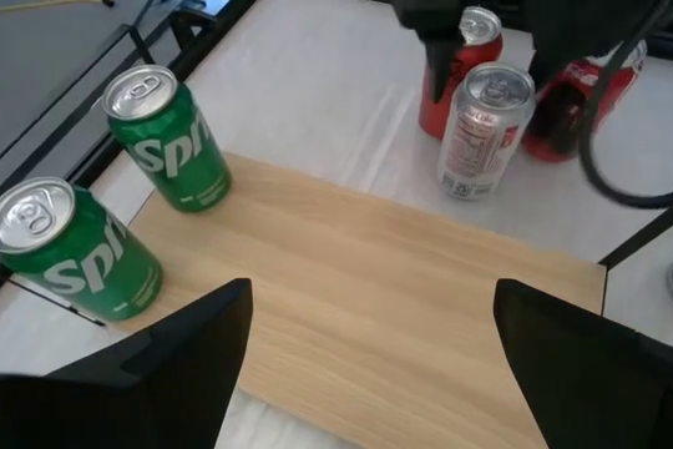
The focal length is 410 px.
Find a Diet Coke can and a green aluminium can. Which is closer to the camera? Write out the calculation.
Diet Coke can: pixel (495, 94), depth ≈ 33.0 cm
Green aluminium can: pixel (57, 237), depth ≈ 23.8 cm
Depths: 23.8 < 33.0
Answer: green aluminium can
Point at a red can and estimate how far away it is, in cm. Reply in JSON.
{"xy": [481, 25], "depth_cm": 36.5}
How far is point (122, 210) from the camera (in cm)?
45.8
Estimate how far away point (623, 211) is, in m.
0.40
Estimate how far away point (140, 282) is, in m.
0.31
